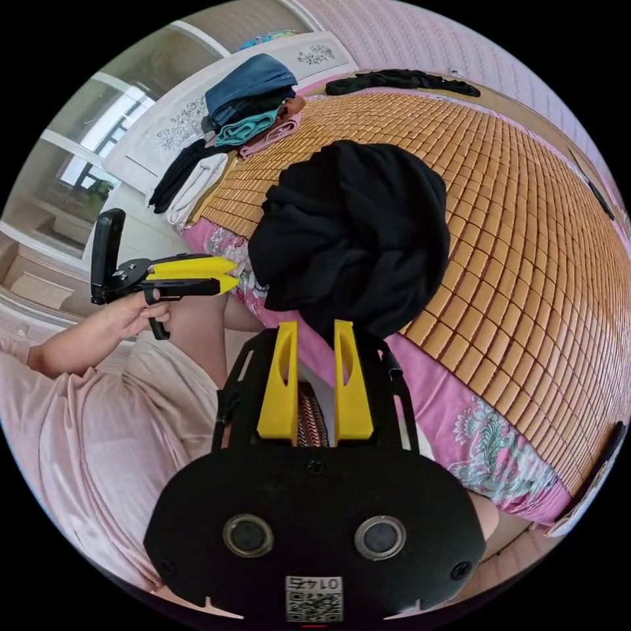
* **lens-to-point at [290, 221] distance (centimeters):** 24.2
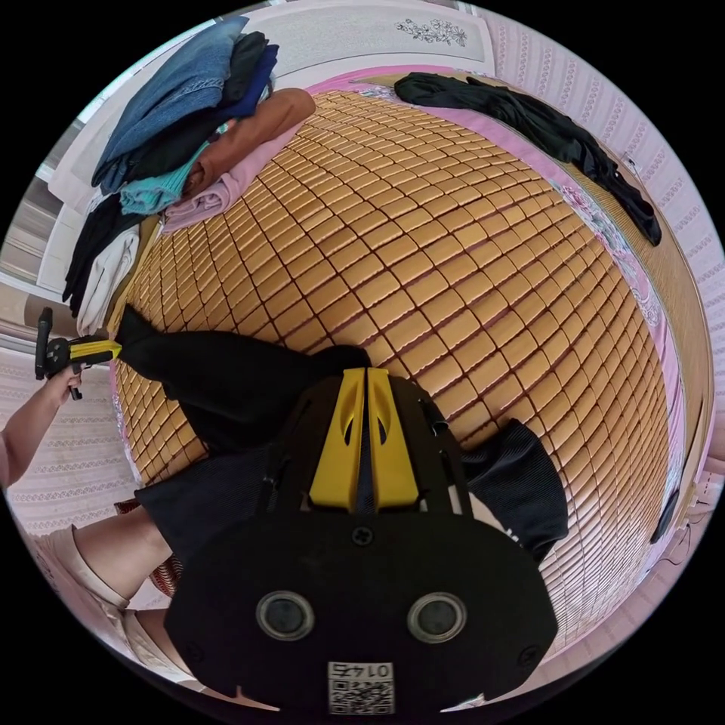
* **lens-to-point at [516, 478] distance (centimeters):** 15.8
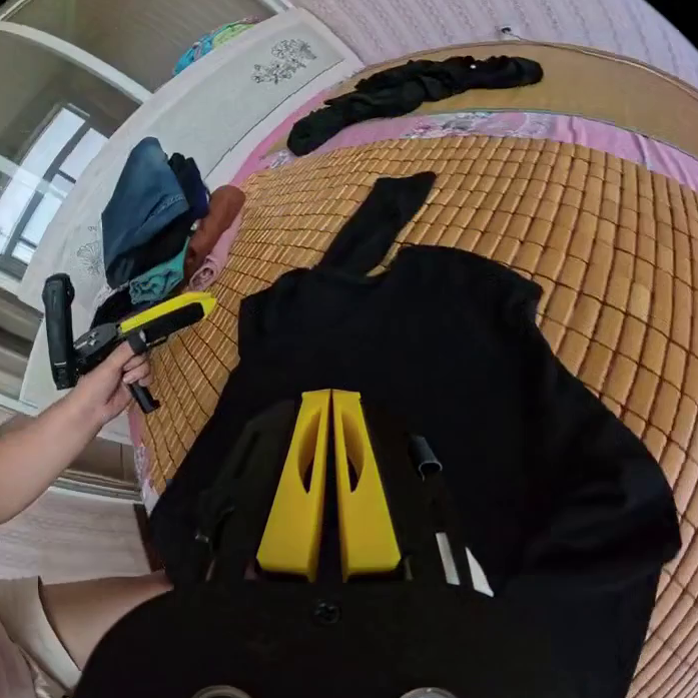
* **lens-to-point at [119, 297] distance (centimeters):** 63.4
